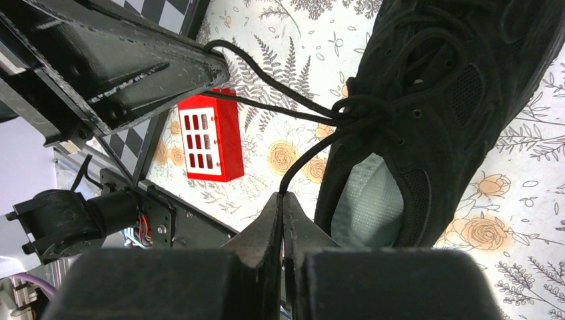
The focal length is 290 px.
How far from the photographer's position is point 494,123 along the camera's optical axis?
155 millimetres

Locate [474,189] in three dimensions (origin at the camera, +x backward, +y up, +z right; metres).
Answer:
(-0.218, -0.020, 0.144)

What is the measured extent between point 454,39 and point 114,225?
18.50 inches

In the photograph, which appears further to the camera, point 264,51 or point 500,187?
point 264,51

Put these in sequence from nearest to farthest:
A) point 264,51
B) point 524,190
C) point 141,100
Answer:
1. point 141,100
2. point 524,190
3. point 264,51

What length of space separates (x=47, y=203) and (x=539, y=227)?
1.670 ft

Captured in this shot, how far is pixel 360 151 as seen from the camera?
0.517 feet

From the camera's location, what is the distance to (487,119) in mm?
153

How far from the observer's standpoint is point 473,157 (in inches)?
6.32

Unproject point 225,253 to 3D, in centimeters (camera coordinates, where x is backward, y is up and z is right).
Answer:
(-3.4, -1.1, -0.7)

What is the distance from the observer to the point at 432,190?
153 mm

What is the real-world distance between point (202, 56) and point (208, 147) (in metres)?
0.16

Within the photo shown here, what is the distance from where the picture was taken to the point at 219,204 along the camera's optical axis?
374 mm

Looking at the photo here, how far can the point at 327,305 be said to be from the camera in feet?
0.10

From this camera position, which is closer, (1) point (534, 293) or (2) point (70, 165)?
(1) point (534, 293)

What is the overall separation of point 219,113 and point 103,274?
11.16 inches

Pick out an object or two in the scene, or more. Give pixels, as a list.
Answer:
- throat (365,200)

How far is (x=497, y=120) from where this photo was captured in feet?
0.51
